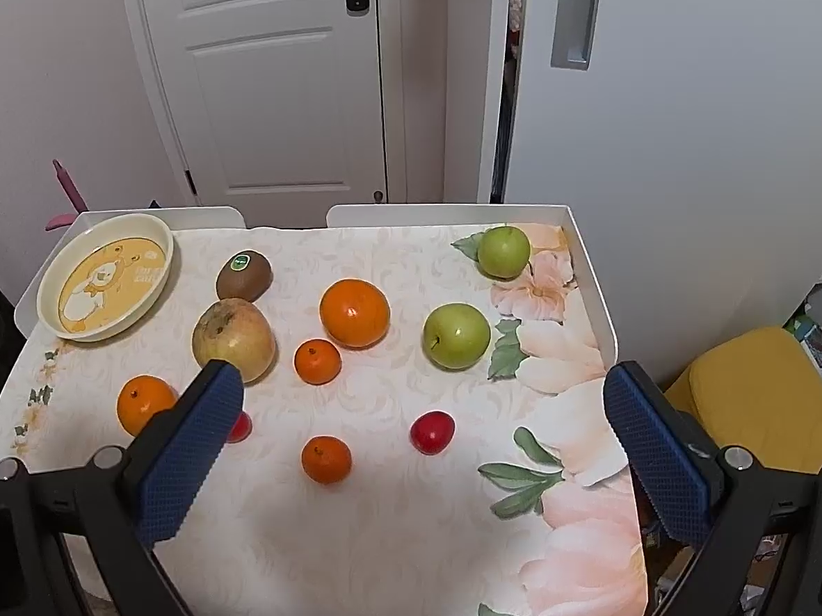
Query: Cropping away the half of the image with the kiwi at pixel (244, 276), which half would be kept, right or left?
Result: right
Query: Split the photo with one vertical cut so the small red fruit at pixel (433, 430) and the kiwi land in different parts: is the kiwi in the right or left part?
Result: left
